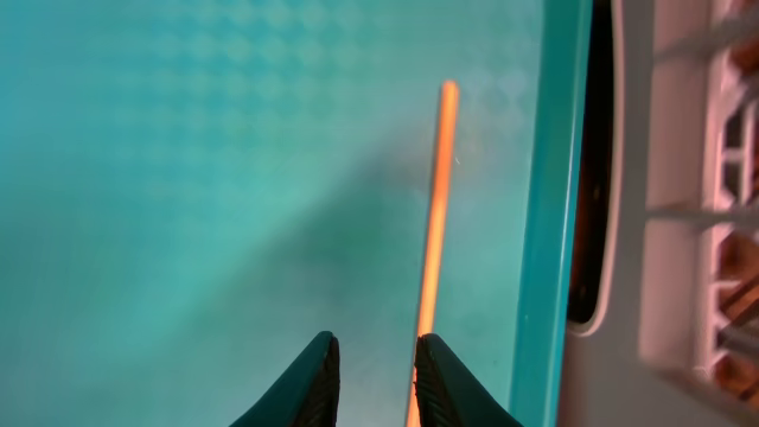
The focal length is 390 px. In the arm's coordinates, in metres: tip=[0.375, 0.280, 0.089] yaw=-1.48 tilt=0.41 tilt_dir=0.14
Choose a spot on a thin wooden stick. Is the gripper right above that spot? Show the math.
Thin wooden stick: pixel (448, 94)
Where the gripper would land: (380, 281)
Error right in the image ≈ 0.031 m
Error up in the image ≈ 0.090 m
Image right, in the arm's axes = (cos(yaw), sin(yaw)) = (cos(-1.48), sin(-1.48)) = (0.091, -0.996)
Image up, in the arm's axes = (-sin(yaw), cos(yaw)) = (0.996, 0.091)
Move = error right × image right + error up × image up = 0.031 × (0.091, -0.996) + 0.090 × (0.996, 0.091) = (0.092, -0.023) m
New position = tip + move = (0.375, 0.280) + (0.092, -0.023) = (0.467, 0.257) m
Length of the move = √(0.092² + (-0.023)²) = 0.095 m
Lined up (within 0.02 m)? 0.095 ≥ 0.02, so no
